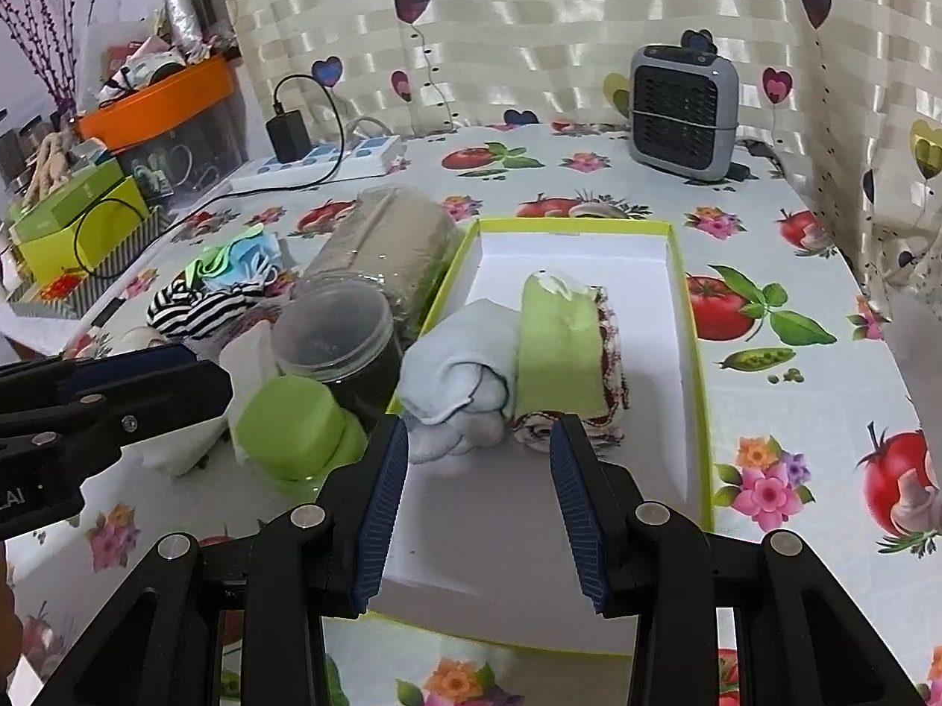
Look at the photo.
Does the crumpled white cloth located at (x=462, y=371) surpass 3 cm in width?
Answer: Yes
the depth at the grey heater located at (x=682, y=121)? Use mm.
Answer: 387 mm
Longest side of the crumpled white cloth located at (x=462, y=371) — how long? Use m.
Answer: 0.079 m
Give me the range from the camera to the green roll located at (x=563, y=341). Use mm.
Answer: 228 mm
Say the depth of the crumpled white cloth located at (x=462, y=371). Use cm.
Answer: 21.4 cm
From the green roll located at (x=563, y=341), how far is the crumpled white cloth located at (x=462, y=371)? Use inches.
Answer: 2.1 in
